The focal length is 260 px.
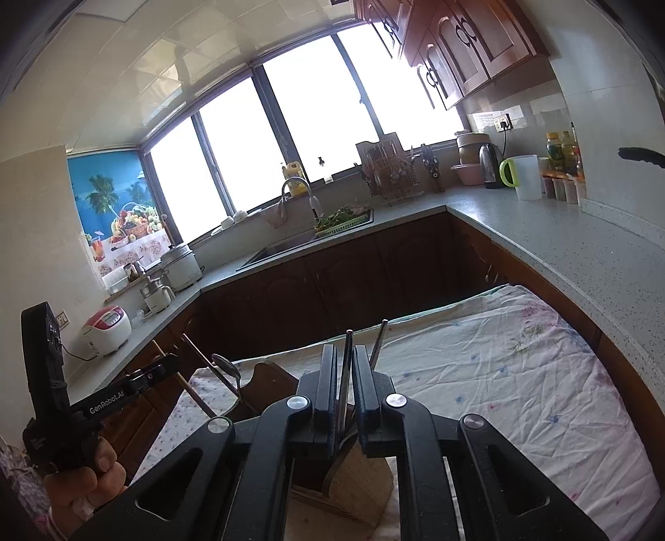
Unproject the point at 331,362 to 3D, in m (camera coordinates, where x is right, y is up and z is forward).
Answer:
(-0.003, -0.032, 0.105)

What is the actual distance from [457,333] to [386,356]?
126mm

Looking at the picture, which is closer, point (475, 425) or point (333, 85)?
point (475, 425)

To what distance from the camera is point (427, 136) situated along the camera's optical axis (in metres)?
1.50

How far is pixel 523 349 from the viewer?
294mm

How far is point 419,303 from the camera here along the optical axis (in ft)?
4.12

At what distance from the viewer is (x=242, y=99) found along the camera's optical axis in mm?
1549

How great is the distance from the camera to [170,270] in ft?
5.13

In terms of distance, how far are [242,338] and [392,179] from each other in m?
1.31

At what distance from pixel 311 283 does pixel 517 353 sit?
1.07m

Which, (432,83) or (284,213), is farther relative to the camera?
(284,213)

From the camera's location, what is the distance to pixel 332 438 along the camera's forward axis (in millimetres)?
68

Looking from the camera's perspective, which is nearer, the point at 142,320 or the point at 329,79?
the point at 142,320

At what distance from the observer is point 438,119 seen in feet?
4.71

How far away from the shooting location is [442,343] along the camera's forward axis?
1.270 feet

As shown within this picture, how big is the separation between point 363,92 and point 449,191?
97.3 centimetres

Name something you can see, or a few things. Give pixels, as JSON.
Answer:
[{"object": "upright metal utensil handle", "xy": [346, 375]}]

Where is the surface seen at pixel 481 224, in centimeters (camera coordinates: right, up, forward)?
(42.8, 18.3, 66.1)
